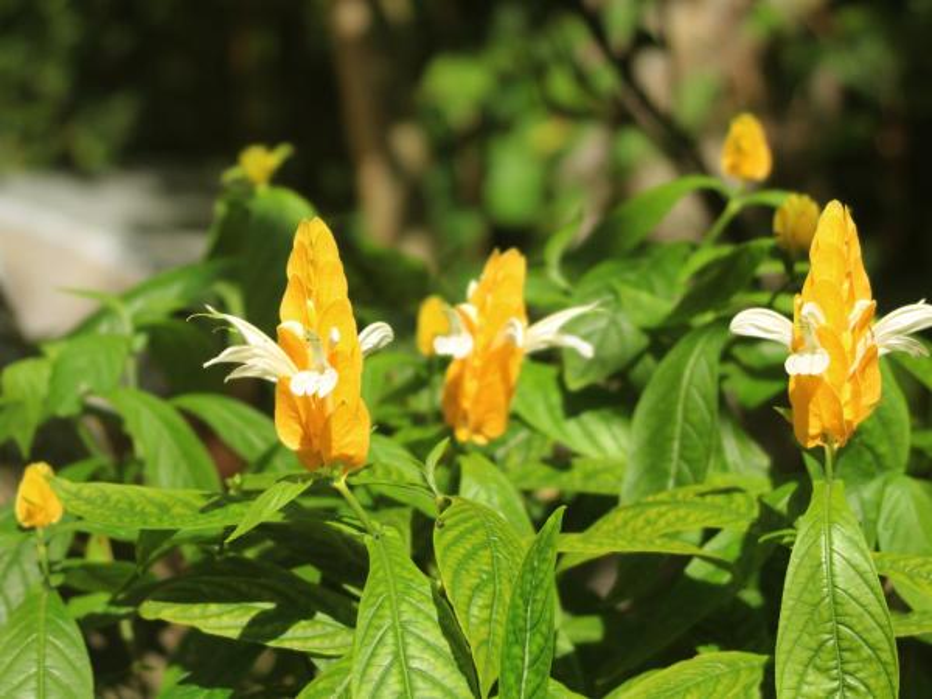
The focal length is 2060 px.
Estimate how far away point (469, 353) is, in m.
0.905
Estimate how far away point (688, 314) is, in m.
0.946
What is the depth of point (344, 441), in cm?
80.3
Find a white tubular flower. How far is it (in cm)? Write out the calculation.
Pixel: (252, 353)
Edges: (205, 314), (292, 375)
Size in the image = √((292 − 205)² + (375 − 314)²) = 106 px
Real size ≈ 4.1 cm
Depth = focal length × real size ÷ size in the image = 2060 × 4.1 ÷ 106 = 79.7 cm
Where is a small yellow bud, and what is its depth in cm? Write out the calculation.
Pixel: (746, 149)
Edges: (743, 114), (749, 180)
Size in the image = √((749 − 743)² + (180 − 114)²) = 66 px
Real size ≈ 3.3 cm
Depth = focal length × real size ÷ size in the image = 2060 × 3.3 ÷ 66 = 103.0 cm
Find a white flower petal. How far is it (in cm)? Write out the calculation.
Pixel: (763, 325)
Edges: (732, 319), (791, 331)
Size in the image = √((791 − 732)² + (331 − 319)²) = 60 px
Real size ≈ 2.4 cm
Depth = focal length × real size ÷ size in the image = 2060 × 2.4 ÷ 60 = 82.4 cm
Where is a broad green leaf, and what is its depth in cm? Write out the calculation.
Pixel: (255, 606)
Edges: (154, 591), (350, 623)
Size in the image = √((350 − 154)² + (623 − 591)²) = 199 px
Real size ≈ 8.1 cm
Depth = focal length × real size ÷ size in the image = 2060 × 8.1 ÷ 199 = 83.8 cm
